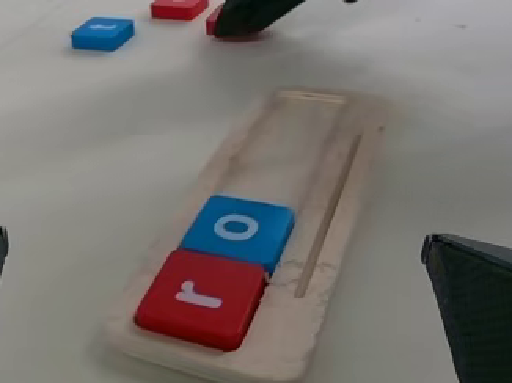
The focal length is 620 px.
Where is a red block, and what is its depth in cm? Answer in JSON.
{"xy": [201, 300], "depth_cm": 17.5}
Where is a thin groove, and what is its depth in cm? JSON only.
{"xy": [346, 171], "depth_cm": 23.8}
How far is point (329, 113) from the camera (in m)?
0.275
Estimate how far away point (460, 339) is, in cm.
9.4
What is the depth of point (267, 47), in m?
0.360
